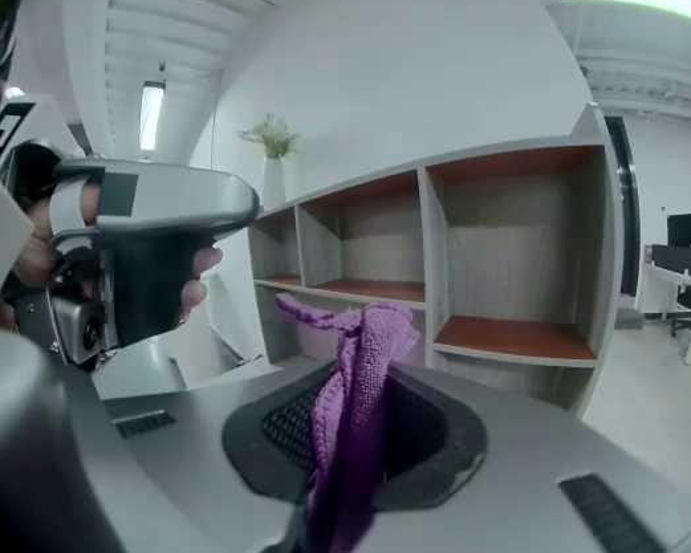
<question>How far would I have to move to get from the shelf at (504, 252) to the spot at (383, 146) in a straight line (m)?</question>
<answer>~0.350 metres</answer>
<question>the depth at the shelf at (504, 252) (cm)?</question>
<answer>30.0 centimetres from the camera.</answer>
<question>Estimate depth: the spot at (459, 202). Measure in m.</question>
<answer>I'd say 0.333 metres.</answer>
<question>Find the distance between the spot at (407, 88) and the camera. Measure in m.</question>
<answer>Roughly 0.331 metres.</answer>
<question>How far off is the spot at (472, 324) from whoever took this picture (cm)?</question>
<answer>Roughly 32.8 centimetres from the viewpoint.</answer>
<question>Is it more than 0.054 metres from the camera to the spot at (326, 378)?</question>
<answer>Yes</answer>
